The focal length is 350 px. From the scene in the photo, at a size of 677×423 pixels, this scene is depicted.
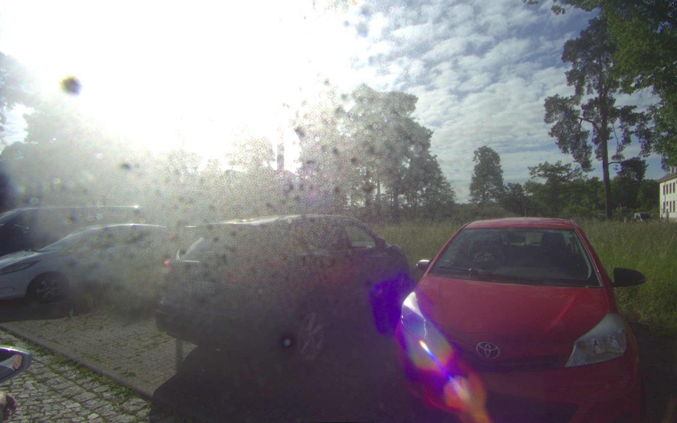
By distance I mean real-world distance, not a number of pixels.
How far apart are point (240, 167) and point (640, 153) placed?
6007 centimetres

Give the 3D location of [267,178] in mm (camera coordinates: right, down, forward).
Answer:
(-13647, -6105, 66458)

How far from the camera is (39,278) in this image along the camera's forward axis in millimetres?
6730

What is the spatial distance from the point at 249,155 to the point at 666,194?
9270 cm

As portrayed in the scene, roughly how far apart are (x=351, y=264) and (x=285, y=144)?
1684 cm

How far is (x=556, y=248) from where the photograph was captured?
3870 millimetres

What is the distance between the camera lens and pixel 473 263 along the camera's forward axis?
14.4 feet

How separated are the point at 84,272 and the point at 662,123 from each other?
106ft

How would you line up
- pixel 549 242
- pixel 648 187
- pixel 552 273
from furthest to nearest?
pixel 648 187 > pixel 549 242 > pixel 552 273

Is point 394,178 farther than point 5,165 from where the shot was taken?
Yes

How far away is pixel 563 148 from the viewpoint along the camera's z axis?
39175 millimetres

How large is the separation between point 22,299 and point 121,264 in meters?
1.82

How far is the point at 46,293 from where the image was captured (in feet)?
22.4

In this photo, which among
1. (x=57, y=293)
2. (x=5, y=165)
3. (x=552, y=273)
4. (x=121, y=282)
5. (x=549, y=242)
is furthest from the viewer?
(x=5, y=165)

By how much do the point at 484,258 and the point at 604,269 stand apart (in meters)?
1.64

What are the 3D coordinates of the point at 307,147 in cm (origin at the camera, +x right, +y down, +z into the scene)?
(-432, -869, 4932)

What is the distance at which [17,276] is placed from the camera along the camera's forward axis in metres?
6.55

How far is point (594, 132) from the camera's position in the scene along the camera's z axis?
38.0 meters

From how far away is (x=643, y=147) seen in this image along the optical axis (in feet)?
110

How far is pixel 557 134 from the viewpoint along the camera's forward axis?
39.9 metres

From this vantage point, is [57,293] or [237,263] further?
[57,293]

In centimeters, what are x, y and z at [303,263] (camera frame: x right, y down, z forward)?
(-34, 49, 340)

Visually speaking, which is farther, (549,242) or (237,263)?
(549,242)
